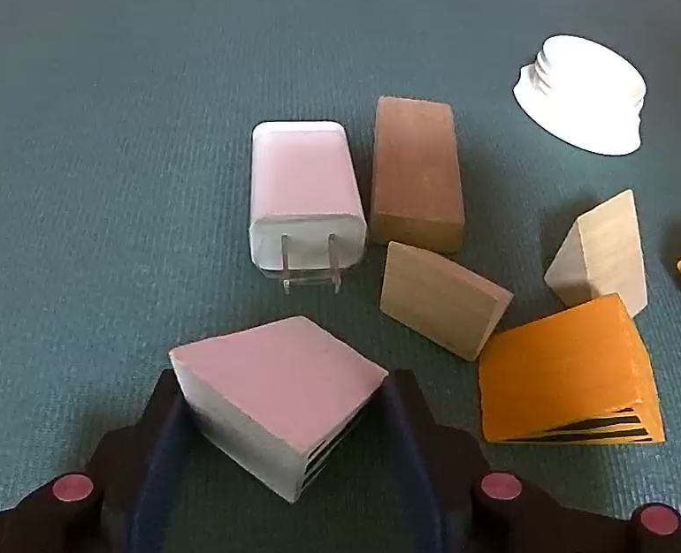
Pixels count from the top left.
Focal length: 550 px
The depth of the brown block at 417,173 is 6.4 in.
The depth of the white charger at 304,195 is 5.6 in.
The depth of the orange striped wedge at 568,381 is 4.7 in.
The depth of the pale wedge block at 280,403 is 3.9 in.
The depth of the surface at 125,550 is 2.6 in.
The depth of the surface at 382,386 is 4.4 in.
